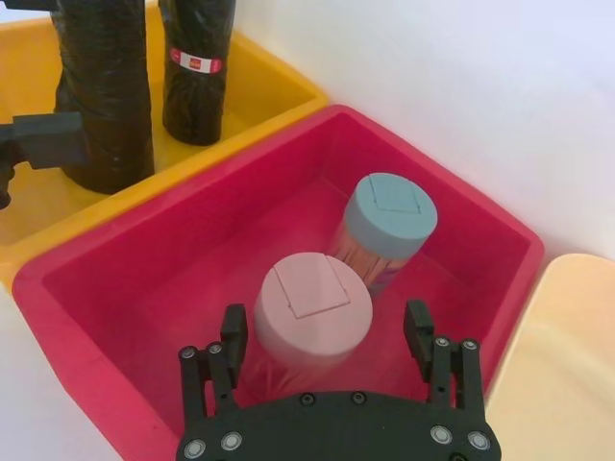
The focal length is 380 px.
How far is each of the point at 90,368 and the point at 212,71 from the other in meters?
0.202

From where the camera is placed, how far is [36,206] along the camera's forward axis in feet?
0.789

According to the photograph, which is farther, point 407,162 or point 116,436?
point 407,162

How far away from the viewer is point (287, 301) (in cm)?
14.9

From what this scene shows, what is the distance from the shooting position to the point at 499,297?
0.681 ft

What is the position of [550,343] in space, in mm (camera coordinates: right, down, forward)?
(171, 81, 266)

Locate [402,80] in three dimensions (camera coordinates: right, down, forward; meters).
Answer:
(0.066, -0.107, 0.267)

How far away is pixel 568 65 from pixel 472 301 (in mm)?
149

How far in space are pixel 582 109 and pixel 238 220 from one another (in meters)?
0.213

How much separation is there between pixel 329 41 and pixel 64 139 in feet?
0.758

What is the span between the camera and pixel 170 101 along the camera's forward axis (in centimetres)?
27.7

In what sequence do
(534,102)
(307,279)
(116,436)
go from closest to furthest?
(116,436) < (307,279) < (534,102)

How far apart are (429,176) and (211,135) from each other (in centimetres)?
17.2

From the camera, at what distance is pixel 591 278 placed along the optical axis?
235 mm

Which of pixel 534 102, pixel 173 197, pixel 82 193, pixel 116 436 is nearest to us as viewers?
pixel 116 436

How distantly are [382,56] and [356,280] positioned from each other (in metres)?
0.184

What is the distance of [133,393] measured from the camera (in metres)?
0.132

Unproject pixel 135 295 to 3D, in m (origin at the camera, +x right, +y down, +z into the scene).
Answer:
(-0.097, 0.036, 0.209)

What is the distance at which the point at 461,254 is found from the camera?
0.263m

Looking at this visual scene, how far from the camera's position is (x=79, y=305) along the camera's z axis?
0.177 m

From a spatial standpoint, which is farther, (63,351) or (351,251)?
(351,251)

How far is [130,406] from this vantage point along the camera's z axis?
129mm

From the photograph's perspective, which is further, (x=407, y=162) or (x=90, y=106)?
(x=407, y=162)
